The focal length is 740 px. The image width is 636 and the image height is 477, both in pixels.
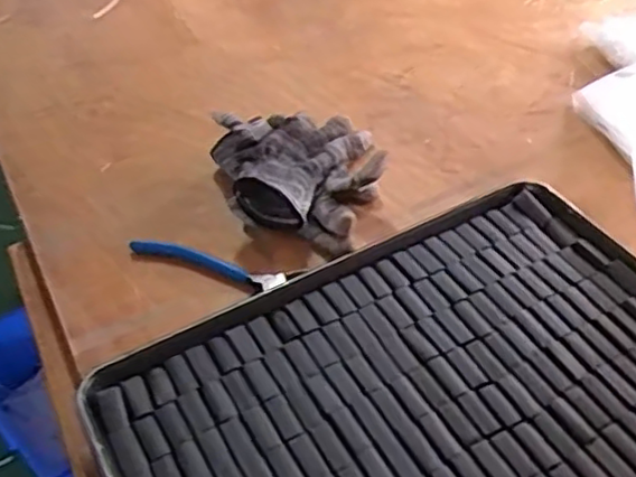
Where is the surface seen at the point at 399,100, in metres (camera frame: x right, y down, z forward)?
(0.085, -0.144, 0.760)

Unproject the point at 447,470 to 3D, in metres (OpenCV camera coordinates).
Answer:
(0.077, 0.138, 0.440)

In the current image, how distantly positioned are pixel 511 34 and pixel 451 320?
0.459 m

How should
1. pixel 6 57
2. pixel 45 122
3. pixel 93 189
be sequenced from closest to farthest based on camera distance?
1. pixel 93 189
2. pixel 45 122
3. pixel 6 57

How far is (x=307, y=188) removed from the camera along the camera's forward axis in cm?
60.9

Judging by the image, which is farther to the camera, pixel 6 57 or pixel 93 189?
pixel 6 57

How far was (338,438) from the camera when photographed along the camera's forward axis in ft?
1.513

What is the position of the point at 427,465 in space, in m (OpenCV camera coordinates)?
(0.066, 0.136, 0.443)

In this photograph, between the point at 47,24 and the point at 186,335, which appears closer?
the point at 186,335

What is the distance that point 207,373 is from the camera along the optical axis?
0.503m

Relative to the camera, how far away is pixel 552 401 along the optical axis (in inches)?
18.48

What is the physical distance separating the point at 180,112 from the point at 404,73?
0.243 metres

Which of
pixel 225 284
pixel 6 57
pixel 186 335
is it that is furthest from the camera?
pixel 6 57

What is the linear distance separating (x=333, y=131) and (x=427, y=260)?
17.4 centimetres

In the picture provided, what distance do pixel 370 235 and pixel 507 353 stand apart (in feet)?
0.527

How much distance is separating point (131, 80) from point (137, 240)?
0.855ft

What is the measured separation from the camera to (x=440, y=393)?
0.479 meters

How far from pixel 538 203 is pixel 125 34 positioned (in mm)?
528

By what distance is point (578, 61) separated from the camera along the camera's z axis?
2.583 feet

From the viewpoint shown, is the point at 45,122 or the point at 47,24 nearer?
the point at 45,122

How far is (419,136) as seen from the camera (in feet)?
2.356

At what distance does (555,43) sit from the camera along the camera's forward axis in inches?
32.54

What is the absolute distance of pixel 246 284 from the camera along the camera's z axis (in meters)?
0.573
